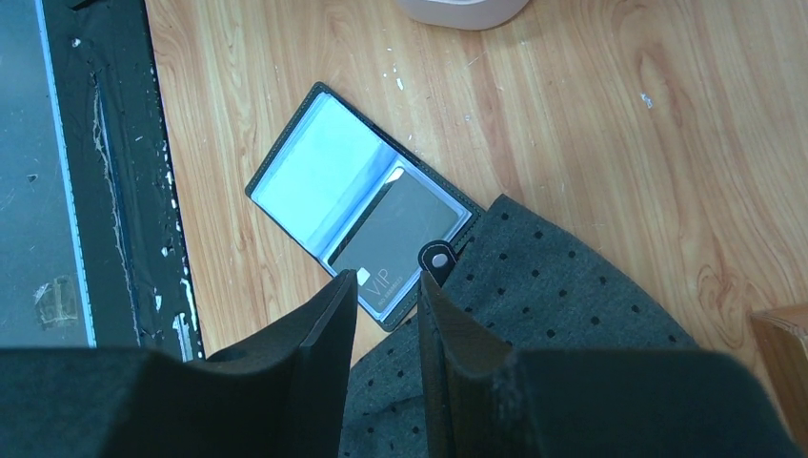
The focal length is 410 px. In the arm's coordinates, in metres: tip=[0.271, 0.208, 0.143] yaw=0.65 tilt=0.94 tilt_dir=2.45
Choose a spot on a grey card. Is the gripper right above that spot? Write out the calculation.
Grey card: at (408, 218)
Spot straight below the gripper: (448, 263)
Error right in the image ≈ -0.025 m
Error up in the image ≈ 0.029 m
Image right, in the arm's axes = (cos(yaw), sin(yaw)) = (cos(0.65), sin(0.65)) = (0.796, 0.605)
Image up, in the arm's axes = (-sin(yaw), cos(yaw)) = (-0.605, 0.796)
Move = error right × image right + error up × image up = -0.025 × (0.796, 0.605) + 0.029 × (-0.605, 0.796) = (-0.037, 0.008) m
New position = tip + move = (0.271, 0.208) + (-0.037, 0.008) = (0.234, 0.216) m
Distance to move = √((-0.037)² + 0.008²) = 0.038 m
Lined up (within 0.02 m)? 0.038 ≥ 0.02, so no
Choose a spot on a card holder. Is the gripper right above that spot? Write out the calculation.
Card holder: at (346, 190)
Spot straight below the gripper: (448, 263)
Error right in the image ≈ -0.070 m
Error up in the image ≈ 0.050 m
Image right, in the arm's axes = (cos(yaw), sin(yaw)) = (cos(0.65), sin(0.65)) = (0.796, 0.605)
Image up, in the arm's axes = (-sin(yaw), cos(yaw)) = (-0.605, 0.796)
Move = error right × image right + error up × image up = -0.070 × (0.796, 0.605) + 0.050 × (-0.605, 0.796) = (-0.086, -0.003) m
New position = tip + move = (0.271, 0.208) + (-0.086, -0.003) = (0.185, 0.205) m
Distance to move = √((-0.086)² + (-0.003)²) = 0.086 m
Lined up (within 0.02 m)? 0.086 ≥ 0.02, so no
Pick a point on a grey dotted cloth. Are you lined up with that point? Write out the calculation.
Grey dotted cloth: at (536, 286)
Spot straight below the gripper: (448, 263)
Error right in the image ≈ 0.054 m
Error up in the image ≈ -0.011 m
Image right, in the arm's axes = (cos(yaw), sin(yaw)) = (cos(0.65), sin(0.65)) = (0.796, 0.605)
Image up, in the arm's axes = (-sin(yaw), cos(yaw)) = (-0.605, 0.796)
Move = error right × image right + error up × image up = 0.054 × (0.796, 0.605) + (-0.011) × (-0.605, 0.796) = (0.050, 0.024) m
New position = tip + move = (0.271, 0.208) + (0.050, 0.024) = (0.321, 0.232) m
Distance to move = √(0.050² + 0.024²) = 0.055 m
Lined up (within 0.02 m)? 0.055 ≥ 0.02, so no
